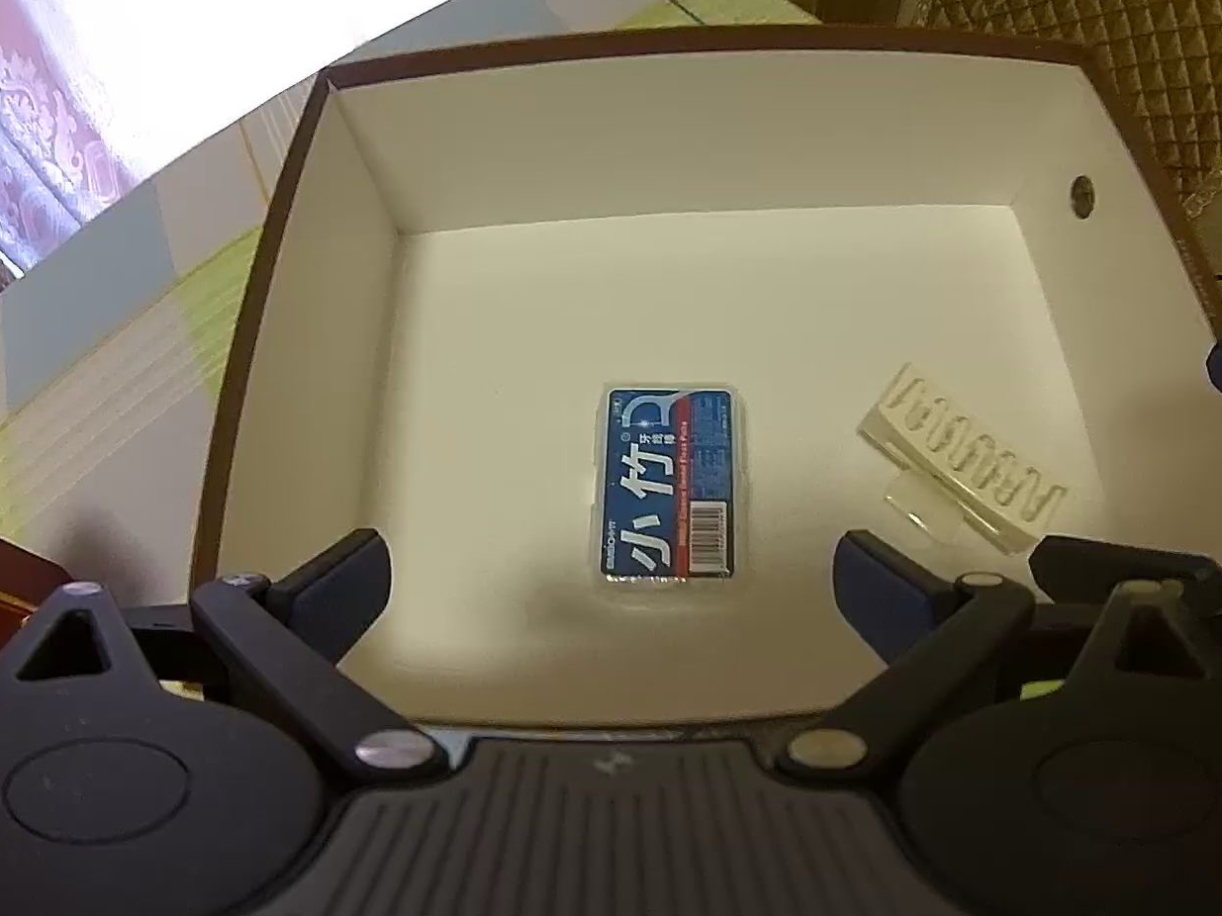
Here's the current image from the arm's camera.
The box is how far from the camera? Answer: About 11.3 inches.
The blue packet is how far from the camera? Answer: About 10.7 inches.
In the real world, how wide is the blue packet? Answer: About 1.9 inches.
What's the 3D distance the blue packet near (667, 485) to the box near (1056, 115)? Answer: About 9.8 inches.
